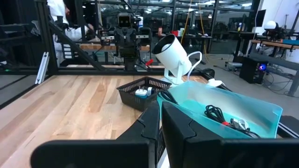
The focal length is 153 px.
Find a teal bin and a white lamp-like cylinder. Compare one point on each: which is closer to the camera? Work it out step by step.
Teal bin: at (254, 109), depth ≈ 40.8 cm
White lamp-like cylinder: at (174, 53), depth ≈ 58.1 cm
Depths: 40.8 < 58.1
Closer to the camera: teal bin
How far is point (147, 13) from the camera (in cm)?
399.0
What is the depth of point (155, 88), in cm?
56.4
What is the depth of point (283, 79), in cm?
310.8
